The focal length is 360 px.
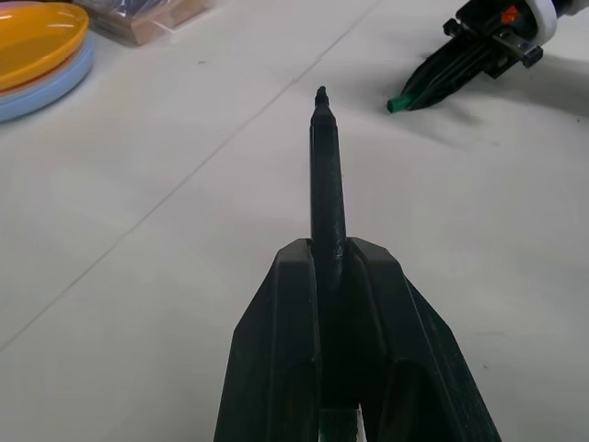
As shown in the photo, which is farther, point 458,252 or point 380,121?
point 380,121

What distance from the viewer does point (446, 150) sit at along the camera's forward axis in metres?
0.268

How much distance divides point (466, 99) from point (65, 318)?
1.105 feet

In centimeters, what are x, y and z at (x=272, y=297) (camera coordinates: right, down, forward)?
(-0.4, 1.4, 6.8)

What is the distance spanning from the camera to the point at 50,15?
1.412 ft

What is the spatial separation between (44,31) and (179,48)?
0.166m

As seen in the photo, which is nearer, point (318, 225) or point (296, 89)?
point (318, 225)

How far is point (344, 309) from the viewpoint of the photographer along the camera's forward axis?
0.259ft

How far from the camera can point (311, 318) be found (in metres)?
0.062

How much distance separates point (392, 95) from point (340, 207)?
257mm

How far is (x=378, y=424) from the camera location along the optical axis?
0.206 feet

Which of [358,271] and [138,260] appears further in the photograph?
[138,260]

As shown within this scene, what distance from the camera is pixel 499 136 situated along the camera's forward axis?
26.8 centimetres

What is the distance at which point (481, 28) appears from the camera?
270 mm

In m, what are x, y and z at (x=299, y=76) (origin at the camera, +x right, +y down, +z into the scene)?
(0.005, -0.146, 0.364)

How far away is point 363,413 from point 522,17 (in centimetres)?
30.5

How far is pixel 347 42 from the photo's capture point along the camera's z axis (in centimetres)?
39.3

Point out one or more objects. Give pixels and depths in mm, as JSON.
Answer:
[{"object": "marker", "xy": [327, 180], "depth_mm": 99}]
